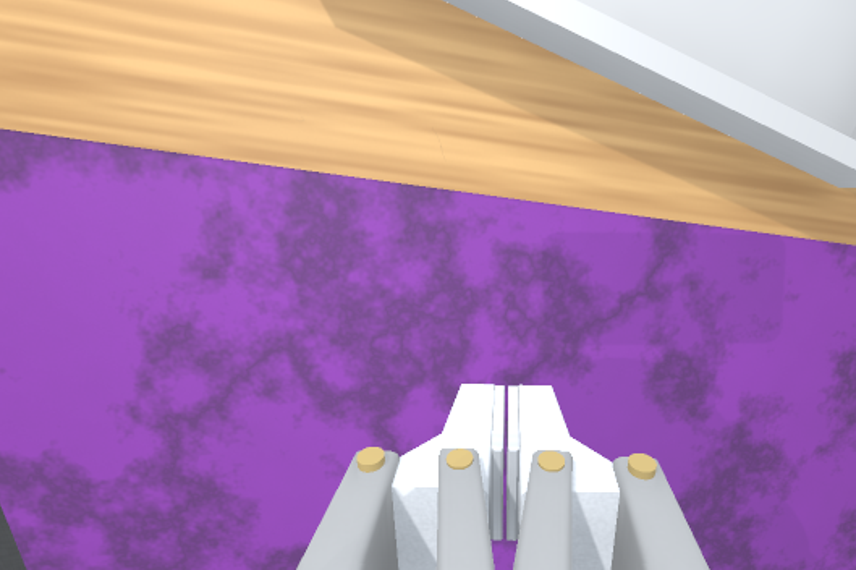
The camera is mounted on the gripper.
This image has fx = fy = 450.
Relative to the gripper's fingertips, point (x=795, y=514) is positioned 13.0 centimeters right, 9.7 centimeters down and 7.1 centimeters forward.
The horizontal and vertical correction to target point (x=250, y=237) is 8.6 centimeters left and 3.3 centimeters up.
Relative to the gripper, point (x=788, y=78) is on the right.
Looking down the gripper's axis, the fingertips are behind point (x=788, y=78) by 8.2 centimeters.
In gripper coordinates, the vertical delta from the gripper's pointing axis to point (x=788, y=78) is 8.3 centimeters up.
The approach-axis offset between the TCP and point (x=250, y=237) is 5.4 centimeters.
